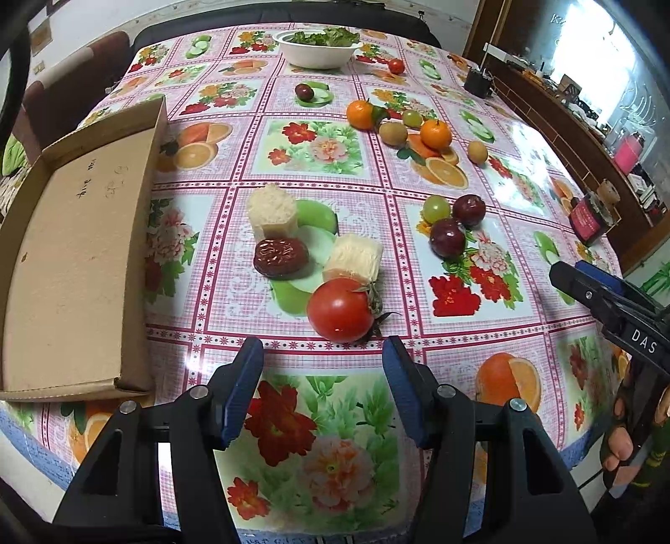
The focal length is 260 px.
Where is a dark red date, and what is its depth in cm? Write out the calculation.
Location: (280, 257)
Opposite edges: (253, 260), (309, 256)
Apparent size = √((309 − 253)² + (260 − 256)²) = 56 px
Physical size ≈ 3.2 cm
Depth = focal length × physical size ÷ apparent size = 260 × 3.2 ÷ 56 = 14.9 cm
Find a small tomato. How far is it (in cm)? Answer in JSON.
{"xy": [396, 66], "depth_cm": 34.4}
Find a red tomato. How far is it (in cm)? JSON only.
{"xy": [340, 309], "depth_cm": 11.4}
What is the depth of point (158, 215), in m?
0.166
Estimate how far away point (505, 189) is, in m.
0.228
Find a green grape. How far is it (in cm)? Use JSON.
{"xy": [436, 209], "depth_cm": 17.3}
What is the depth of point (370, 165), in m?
0.211
